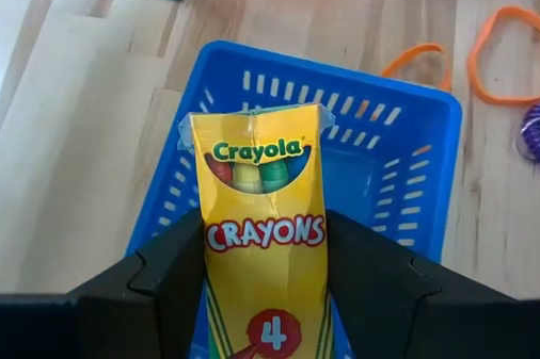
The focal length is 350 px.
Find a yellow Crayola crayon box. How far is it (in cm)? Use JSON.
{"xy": [257, 151], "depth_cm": 9.2}
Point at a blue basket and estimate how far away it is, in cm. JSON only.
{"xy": [391, 141], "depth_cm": 17.2}
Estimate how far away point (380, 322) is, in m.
0.072
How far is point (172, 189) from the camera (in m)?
0.154
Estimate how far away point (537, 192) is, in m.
0.184
